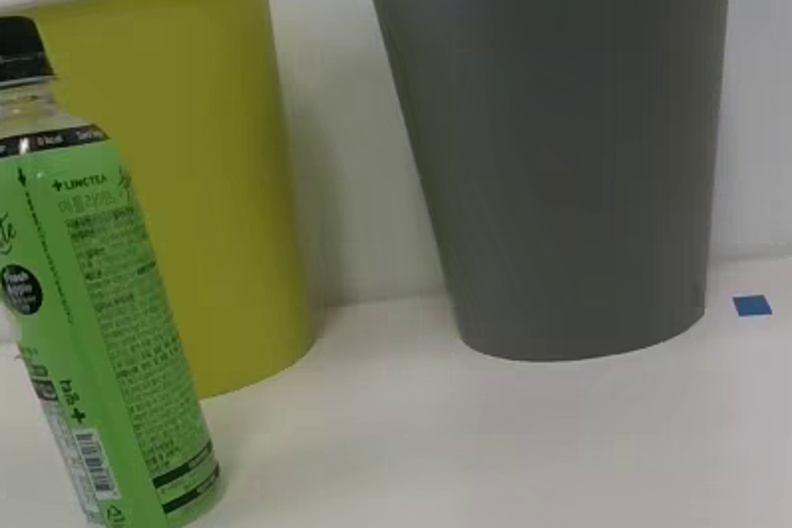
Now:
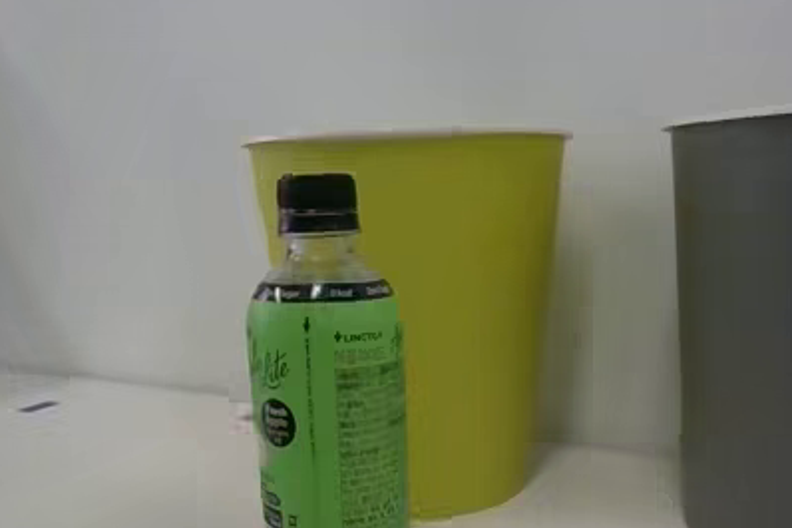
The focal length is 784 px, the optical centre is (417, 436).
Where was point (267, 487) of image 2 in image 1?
[32, 361]
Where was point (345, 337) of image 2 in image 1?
[65, 185]
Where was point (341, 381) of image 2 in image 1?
[74, 231]
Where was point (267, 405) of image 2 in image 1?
[5, 274]
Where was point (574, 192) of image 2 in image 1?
[294, 50]
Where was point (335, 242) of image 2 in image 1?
[31, 91]
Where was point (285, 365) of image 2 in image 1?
[11, 226]
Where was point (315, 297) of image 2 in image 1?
[24, 150]
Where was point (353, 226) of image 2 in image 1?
[45, 71]
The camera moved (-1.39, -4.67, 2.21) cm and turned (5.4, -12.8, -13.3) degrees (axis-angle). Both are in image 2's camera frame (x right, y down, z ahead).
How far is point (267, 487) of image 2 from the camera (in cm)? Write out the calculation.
Same point in image 1: (32, 361)
Lens distortion: small
Without the rotation = (32, 361) rotated by (-5.4, 12.8, 13.3) degrees = (248, 378)
Disparity in y = 378 - 487 = -109 px
Pixels from centre = 378 - 436 = -58 px
Depth = (focal length * move down - pixels from centre * move ahead) / disparity = (784 * (-4.67) - (-58) * 2.21) / (-109) = (-3661.28 - (-128.18)) / (-109) = -3533.1 / (-109) = 32.4 cm
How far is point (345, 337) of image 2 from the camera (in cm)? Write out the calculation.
Same point in image 1: (65, 185)
Lens distortion: small
Without the rotation = (65, 185) rotated by (-5.4, 12.8, 13.3) degrees = (316, 229)
Disparity in y = 229 - 337 = -108 px
Pixels from centre = 229 - 436 = -207 px
Depth = (focal length * move down - pixels from centre * move ahead) / disparity = (784 * (-4.67) - (-207) * 2.21) / (-108) = (-3661.28 - (-457.47)) / (-108) = -3203.81 / (-108) = 29.7 cm
